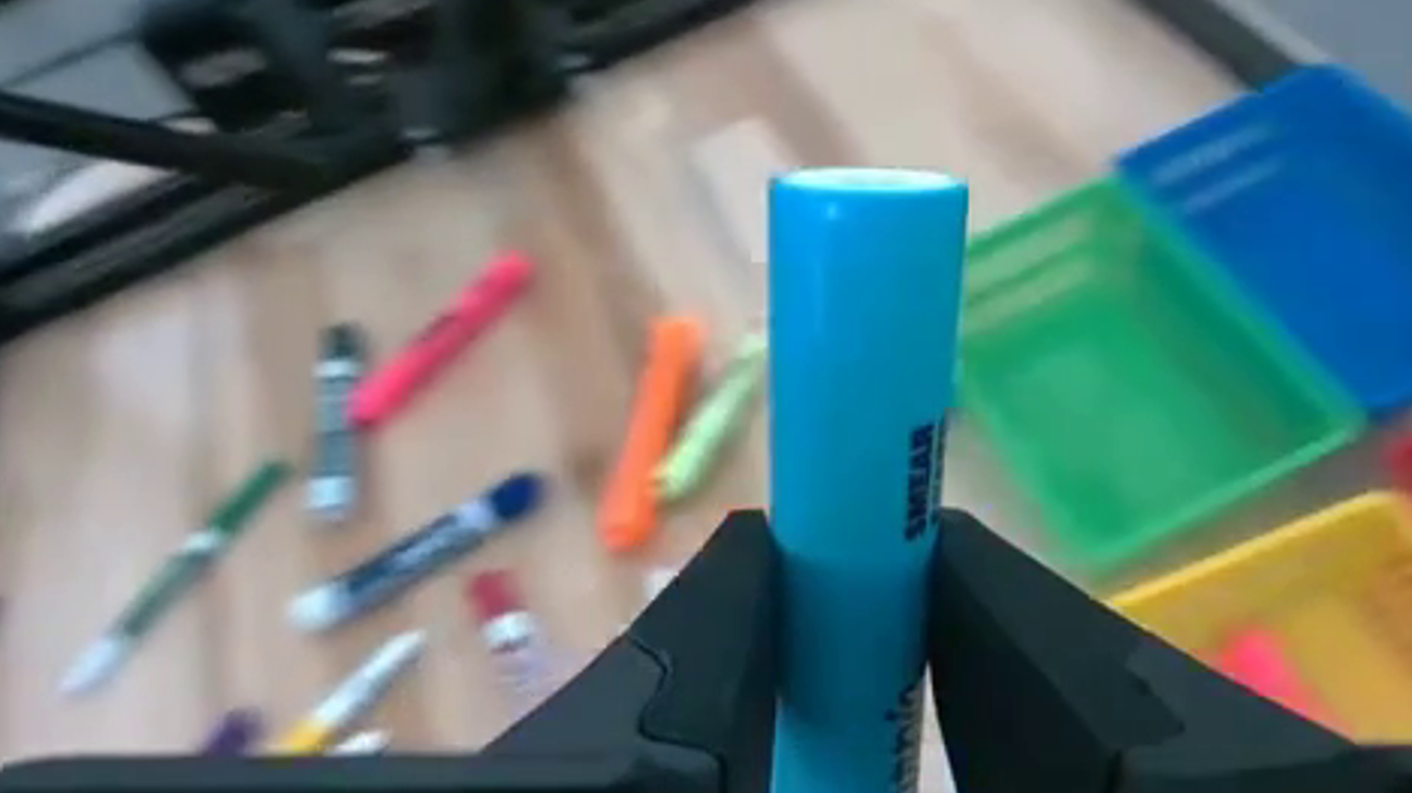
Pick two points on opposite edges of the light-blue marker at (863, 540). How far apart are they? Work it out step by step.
Actual size ≈ 1.5 cm
Edges: (778, 540), (935, 541)
Size in pixels = √((935 − 778)² + (541 − 540)²) = 157 px
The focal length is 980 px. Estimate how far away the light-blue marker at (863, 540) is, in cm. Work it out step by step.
Distance = focal length × actual size ÷ size in pixels = 980 × 1.5 ÷ 157 = 9.4 cm
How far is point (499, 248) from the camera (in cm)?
56.8
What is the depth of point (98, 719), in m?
0.448
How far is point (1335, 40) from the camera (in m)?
1.677
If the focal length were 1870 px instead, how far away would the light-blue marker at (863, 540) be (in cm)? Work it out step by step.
Distance = focal length × actual size ÷ size in pixels = 1870 × 1.5 ÷ 157 = 17.9 cm
